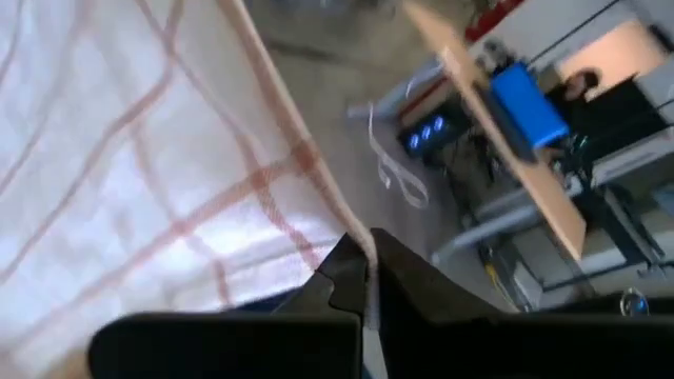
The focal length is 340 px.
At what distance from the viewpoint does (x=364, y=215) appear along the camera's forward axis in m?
2.107

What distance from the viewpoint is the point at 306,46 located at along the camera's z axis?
2.655 meters

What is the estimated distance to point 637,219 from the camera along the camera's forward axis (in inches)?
96.33

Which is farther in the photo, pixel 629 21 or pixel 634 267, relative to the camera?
pixel 629 21

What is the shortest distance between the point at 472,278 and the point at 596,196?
1.052m

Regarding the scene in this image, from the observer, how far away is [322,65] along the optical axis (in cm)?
267.0

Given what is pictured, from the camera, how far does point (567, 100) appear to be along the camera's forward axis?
3.409m

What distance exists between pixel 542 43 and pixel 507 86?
2569 mm

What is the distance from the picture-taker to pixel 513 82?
223.1 centimetres

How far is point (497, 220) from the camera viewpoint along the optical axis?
92.79 inches

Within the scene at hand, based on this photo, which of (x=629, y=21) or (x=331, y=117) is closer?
(x=331, y=117)

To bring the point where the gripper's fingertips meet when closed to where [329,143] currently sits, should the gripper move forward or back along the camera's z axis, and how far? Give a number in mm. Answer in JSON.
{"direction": "forward", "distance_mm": 2115}

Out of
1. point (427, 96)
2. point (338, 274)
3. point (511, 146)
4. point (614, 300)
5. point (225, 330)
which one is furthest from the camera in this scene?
point (427, 96)

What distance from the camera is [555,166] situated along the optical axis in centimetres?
258.4

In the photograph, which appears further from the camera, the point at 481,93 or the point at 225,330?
the point at 481,93

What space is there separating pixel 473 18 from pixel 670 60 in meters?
2.172

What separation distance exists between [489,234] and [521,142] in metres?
0.690

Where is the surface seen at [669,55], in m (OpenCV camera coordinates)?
(3.249, -1.307, 3.284)

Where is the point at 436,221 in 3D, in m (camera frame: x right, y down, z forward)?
(0.800, 0.249, 2.670)

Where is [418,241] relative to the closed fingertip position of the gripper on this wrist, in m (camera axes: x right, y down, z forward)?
(0.573, 0.341, 2.258)

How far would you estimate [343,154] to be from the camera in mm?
2274

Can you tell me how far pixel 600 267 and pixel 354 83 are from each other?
2496 millimetres

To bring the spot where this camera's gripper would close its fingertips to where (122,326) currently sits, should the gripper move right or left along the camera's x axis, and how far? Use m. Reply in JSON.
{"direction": "left", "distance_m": 0.032}

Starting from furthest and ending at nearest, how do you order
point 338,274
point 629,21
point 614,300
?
point 629,21, point 614,300, point 338,274

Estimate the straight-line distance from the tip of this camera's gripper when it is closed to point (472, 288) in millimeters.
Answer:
2713

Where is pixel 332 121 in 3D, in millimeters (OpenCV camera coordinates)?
(-17, -475, 2367)

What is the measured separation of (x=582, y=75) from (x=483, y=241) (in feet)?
6.998
